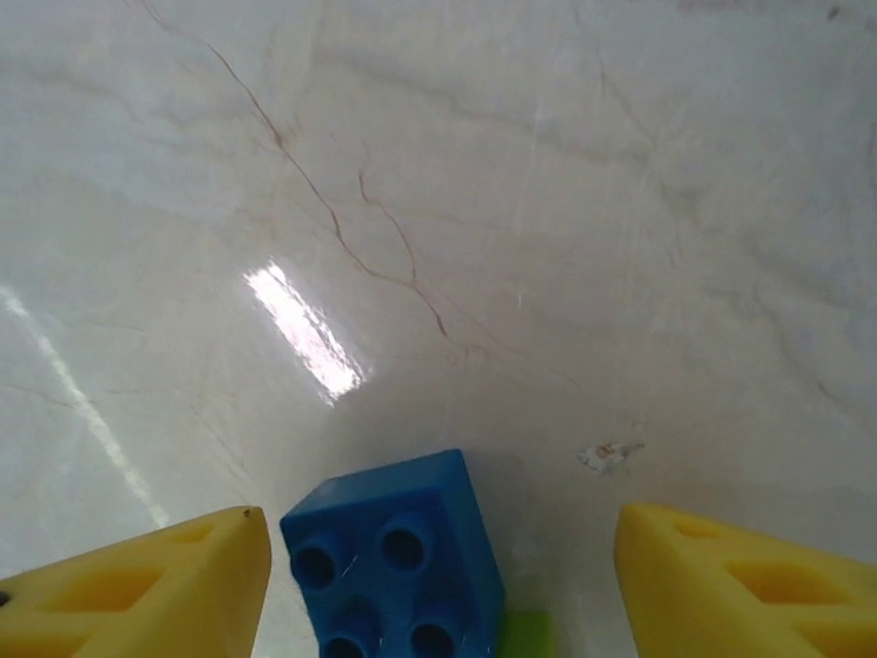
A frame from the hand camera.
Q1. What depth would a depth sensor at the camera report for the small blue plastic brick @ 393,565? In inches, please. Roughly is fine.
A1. The depth at the small blue plastic brick @ 393,565 is 3 inches.

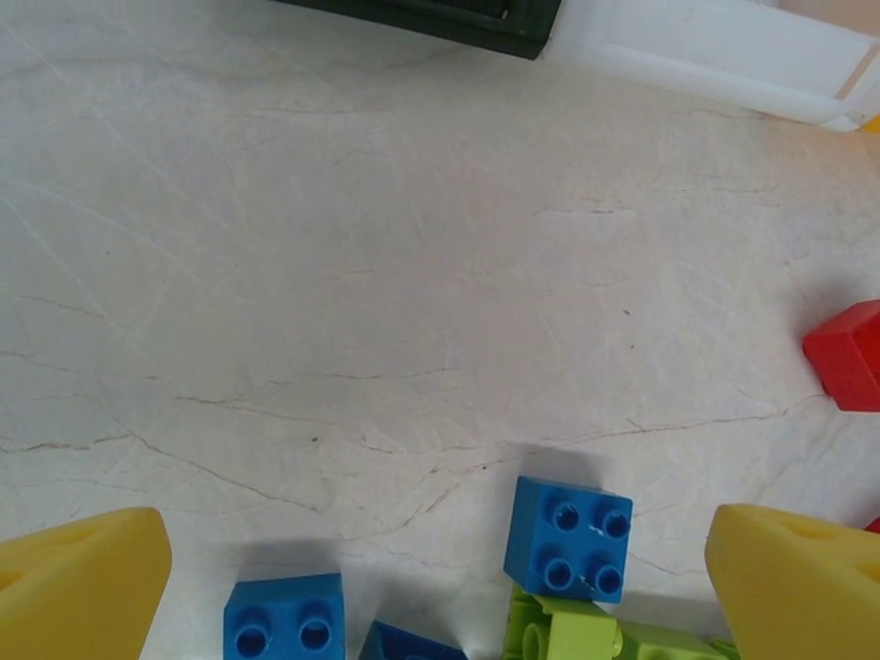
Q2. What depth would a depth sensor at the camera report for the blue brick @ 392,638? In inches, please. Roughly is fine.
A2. The depth at the blue brick @ 392,638 is 6 inches.

